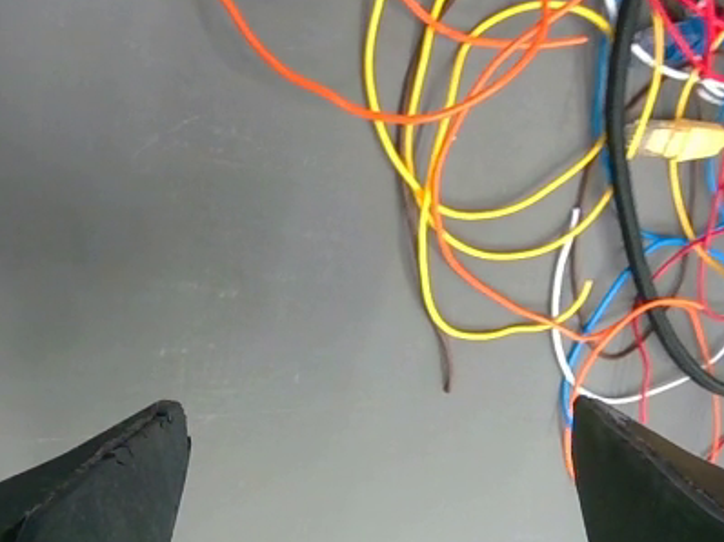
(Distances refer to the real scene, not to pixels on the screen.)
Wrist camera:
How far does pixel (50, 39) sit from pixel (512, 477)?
0.216 m.

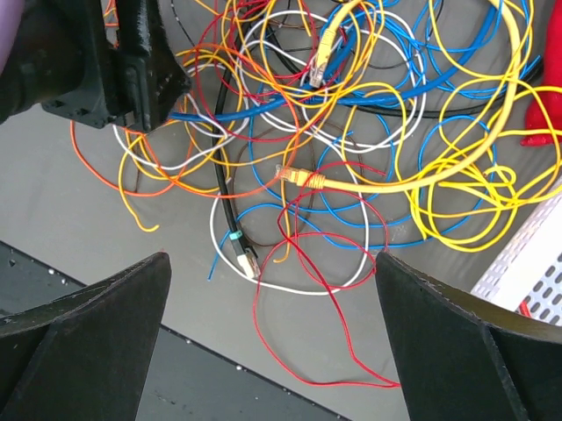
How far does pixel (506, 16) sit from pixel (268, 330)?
0.326 m.

